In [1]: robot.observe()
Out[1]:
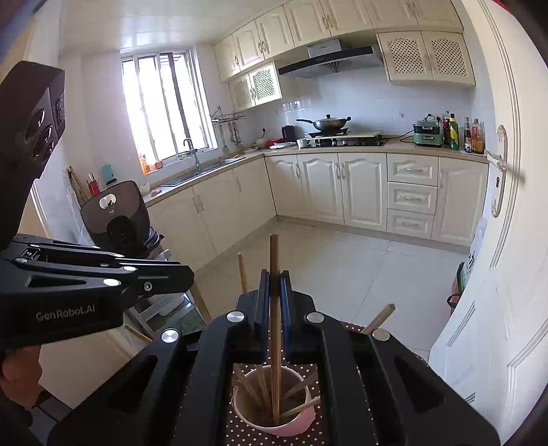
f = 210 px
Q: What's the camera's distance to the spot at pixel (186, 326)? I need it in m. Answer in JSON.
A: {"value_m": 0.93}
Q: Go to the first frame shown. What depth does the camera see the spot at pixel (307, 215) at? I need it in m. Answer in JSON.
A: {"value_m": 2.12}
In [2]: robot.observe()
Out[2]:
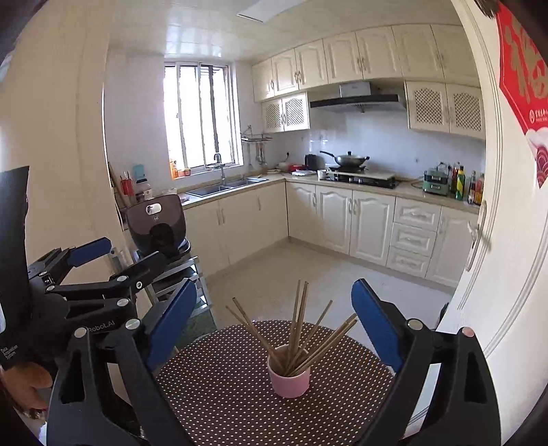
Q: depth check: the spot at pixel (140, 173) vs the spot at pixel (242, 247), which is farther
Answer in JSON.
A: {"value": "spot at pixel (242, 247)"}
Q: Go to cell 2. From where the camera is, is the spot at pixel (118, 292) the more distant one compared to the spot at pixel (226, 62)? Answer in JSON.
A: {"value": false}
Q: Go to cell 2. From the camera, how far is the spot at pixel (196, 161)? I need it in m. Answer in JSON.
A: {"value_m": 2.21}
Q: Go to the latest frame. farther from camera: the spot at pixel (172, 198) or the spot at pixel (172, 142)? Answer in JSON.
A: {"value": "spot at pixel (172, 142)"}
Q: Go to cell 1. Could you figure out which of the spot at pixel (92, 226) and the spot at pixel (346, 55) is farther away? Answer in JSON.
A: {"value": "spot at pixel (346, 55)"}
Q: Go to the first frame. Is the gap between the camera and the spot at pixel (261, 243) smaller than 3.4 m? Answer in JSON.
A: {"value": true}
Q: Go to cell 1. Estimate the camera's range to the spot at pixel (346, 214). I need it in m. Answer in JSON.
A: {"value_m": 1.81}
